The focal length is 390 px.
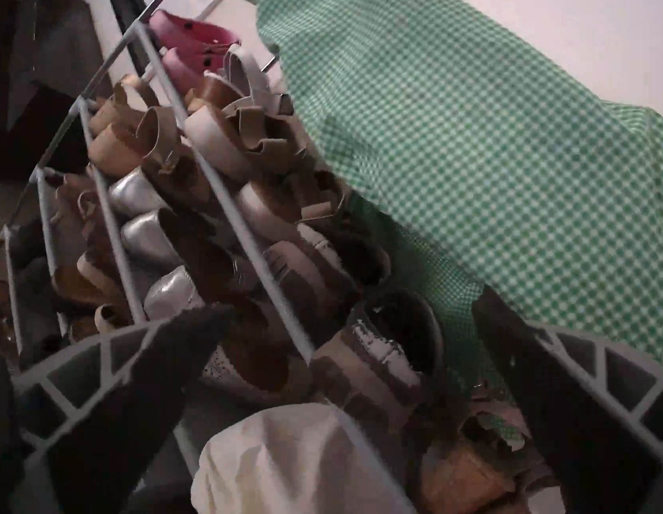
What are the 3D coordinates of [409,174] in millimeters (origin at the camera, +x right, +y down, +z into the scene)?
(49, -52, 238)

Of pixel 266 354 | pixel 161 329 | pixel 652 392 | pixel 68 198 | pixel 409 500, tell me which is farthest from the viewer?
pixel 68 198

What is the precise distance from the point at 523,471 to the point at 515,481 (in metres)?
0.010

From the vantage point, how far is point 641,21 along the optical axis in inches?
18.52

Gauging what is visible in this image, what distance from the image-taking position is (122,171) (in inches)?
21.54

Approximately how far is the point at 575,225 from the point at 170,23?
2.148 feet

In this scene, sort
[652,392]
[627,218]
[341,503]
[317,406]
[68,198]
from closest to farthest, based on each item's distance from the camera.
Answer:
[652,392] → [627,218] → [341,503] → [317,406] → [68,198]

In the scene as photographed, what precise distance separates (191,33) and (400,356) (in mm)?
676

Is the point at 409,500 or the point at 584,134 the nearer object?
the point at 584,134

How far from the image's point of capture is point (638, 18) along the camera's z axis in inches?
18.60

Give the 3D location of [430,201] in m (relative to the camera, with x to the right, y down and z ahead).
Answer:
(0.060, -0.033, 0.231)

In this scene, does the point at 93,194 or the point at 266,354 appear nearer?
the point at 266,354

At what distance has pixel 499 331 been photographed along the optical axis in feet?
0.321

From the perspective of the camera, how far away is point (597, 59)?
501 millimetres

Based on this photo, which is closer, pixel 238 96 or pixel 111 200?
pixel 238 96

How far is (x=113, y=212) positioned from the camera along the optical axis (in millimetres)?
513

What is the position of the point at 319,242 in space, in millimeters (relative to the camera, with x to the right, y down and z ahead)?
(-10, -11, 311)

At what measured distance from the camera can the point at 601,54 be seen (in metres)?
0.498

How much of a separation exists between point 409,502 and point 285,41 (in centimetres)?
38.6

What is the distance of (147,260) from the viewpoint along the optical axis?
49.9 cm

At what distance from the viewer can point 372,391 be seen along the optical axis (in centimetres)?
24.4

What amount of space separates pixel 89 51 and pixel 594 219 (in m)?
1.605

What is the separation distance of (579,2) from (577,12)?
0.064ft
